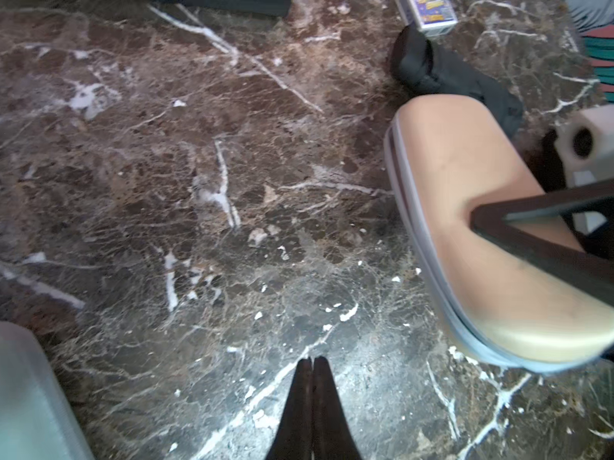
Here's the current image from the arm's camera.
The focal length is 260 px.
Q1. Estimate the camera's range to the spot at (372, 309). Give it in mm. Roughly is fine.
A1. 239 mm

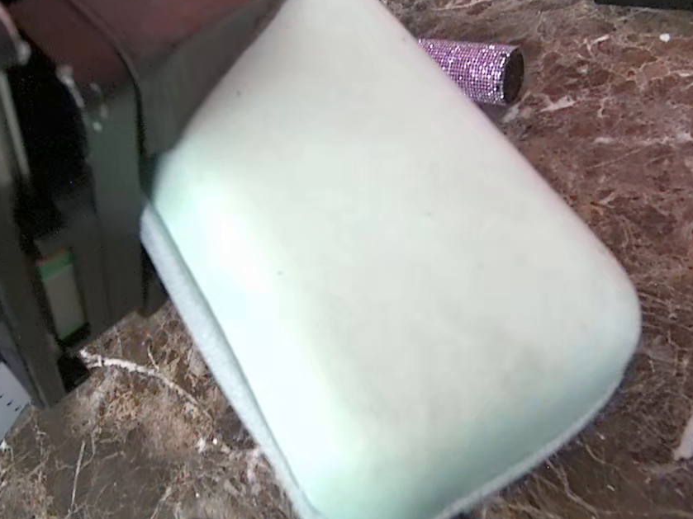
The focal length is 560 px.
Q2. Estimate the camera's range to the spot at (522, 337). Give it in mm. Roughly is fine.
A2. 95 mm

